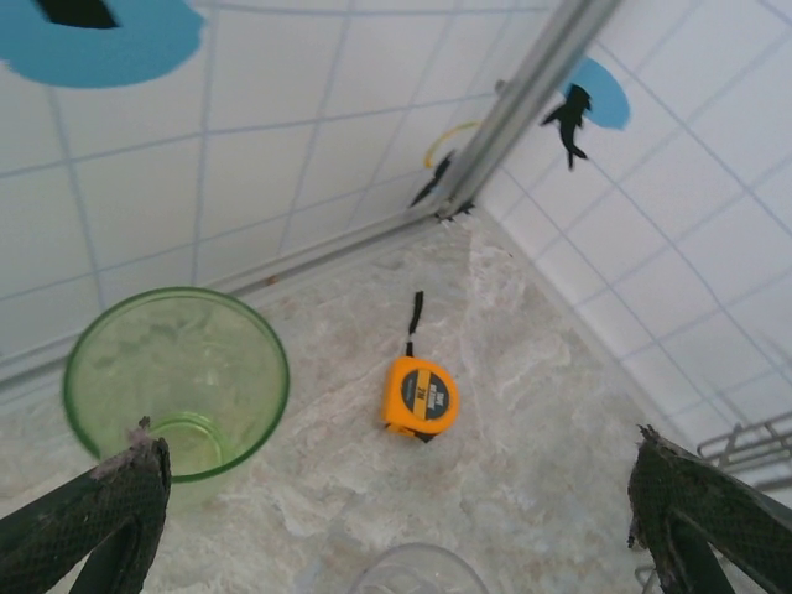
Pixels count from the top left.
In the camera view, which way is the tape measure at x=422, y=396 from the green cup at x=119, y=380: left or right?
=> right
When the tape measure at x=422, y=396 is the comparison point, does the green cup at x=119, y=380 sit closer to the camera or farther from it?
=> closer
